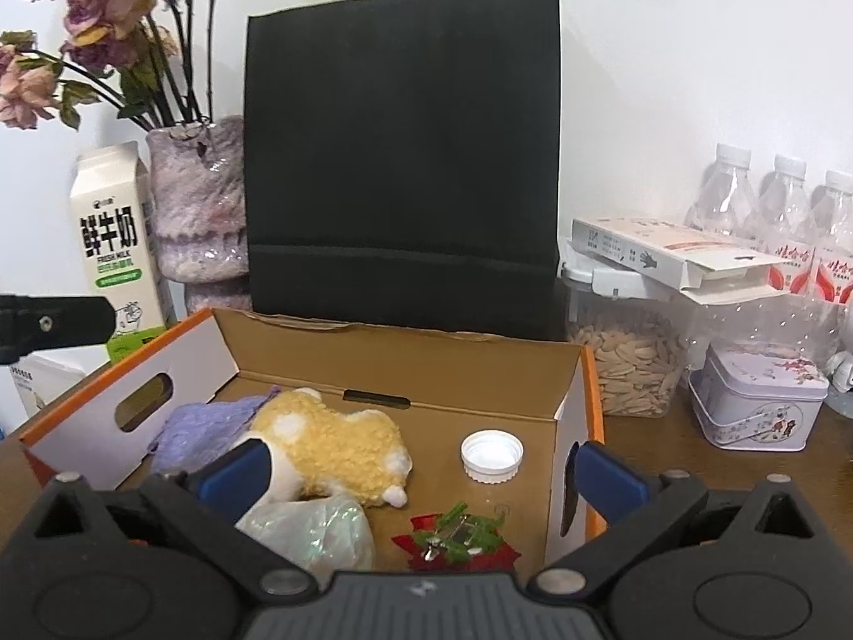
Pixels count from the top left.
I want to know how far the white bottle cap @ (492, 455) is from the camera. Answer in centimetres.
30
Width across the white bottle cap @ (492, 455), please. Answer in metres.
0.04
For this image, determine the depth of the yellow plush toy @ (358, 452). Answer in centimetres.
26
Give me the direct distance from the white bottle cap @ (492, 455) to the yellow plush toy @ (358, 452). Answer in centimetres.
9
